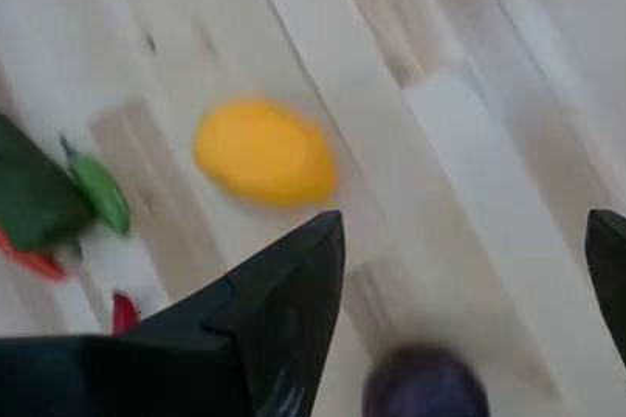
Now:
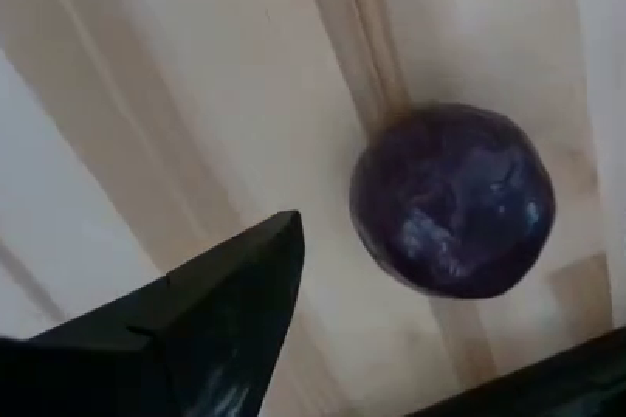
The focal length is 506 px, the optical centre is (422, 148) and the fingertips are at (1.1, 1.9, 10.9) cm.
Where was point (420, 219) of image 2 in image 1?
[399, 406]
